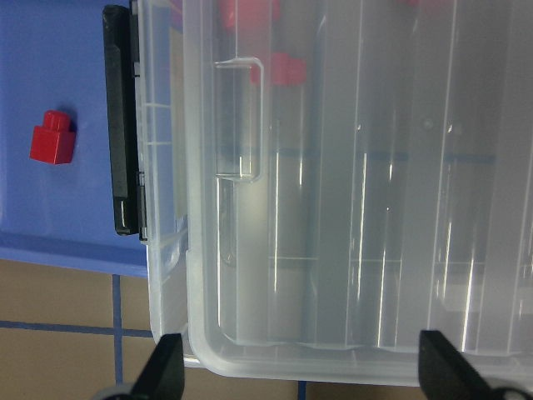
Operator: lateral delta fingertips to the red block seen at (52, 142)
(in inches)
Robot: left 10.0
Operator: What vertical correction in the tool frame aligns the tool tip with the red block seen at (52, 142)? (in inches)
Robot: up 3.6
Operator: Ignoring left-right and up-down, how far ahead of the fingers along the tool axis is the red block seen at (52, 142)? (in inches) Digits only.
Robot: 11.0
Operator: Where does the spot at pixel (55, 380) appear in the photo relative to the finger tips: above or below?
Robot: below
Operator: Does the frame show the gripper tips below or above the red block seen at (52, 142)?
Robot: below
